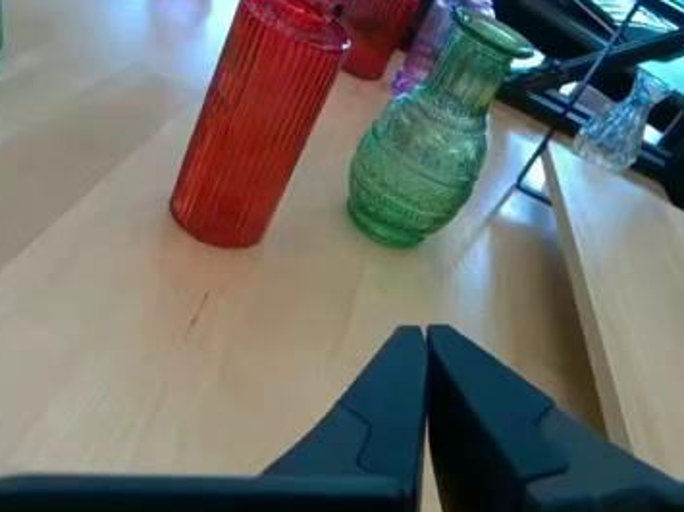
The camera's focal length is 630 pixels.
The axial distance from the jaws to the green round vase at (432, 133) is 10 inches.
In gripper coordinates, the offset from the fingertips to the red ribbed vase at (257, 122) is 2 inches to the left, 0 inches up and 7 inches forward.
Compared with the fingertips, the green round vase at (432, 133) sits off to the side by 1 inch to the right.
